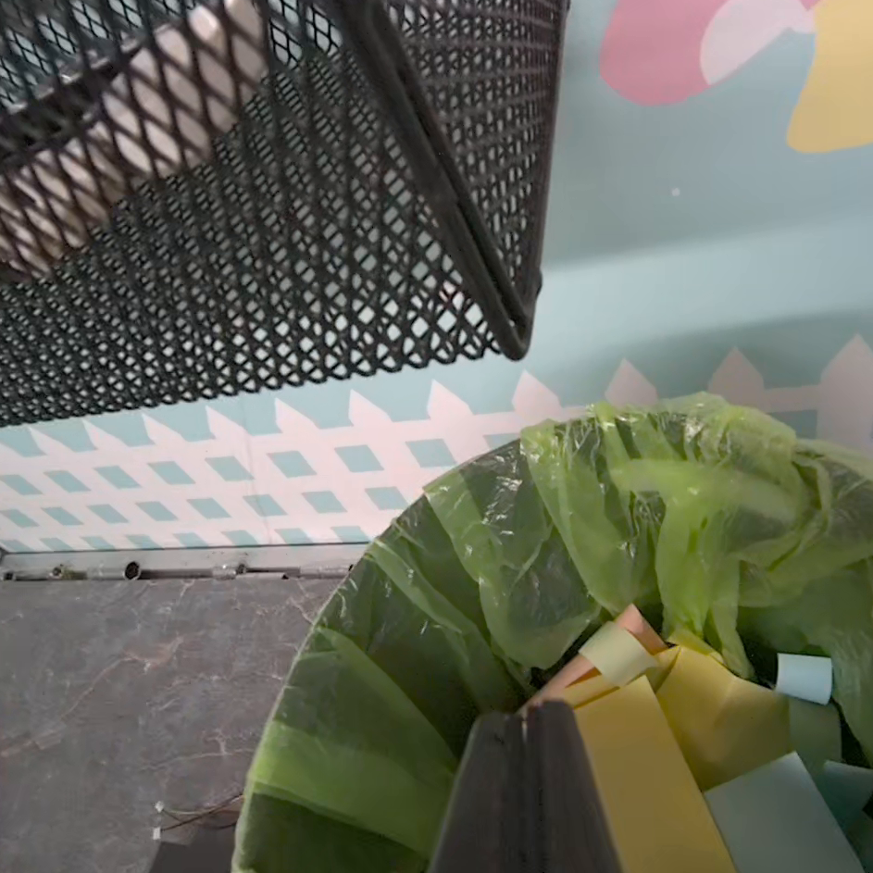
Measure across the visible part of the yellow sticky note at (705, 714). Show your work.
Actual size ≈ 4.1 cm
Endpoints: (672, 730), (763, 687)
Size in the image = √((763 − 672)² + (730 − 687)²) = 101 px
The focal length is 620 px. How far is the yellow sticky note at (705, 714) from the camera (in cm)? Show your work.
Depth = focal length × actual size ÷ size in the image = 620 × 4.1 ÷ 101 = 25.2 cm
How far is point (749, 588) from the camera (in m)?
0.218
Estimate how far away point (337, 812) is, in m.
0.179
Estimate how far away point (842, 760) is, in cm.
23.5
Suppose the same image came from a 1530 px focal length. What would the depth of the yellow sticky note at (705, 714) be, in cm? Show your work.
Depth = focal length × actual size ÷ size in the image = 1530 × 4.1 ÷ 101 = 62.1 cm
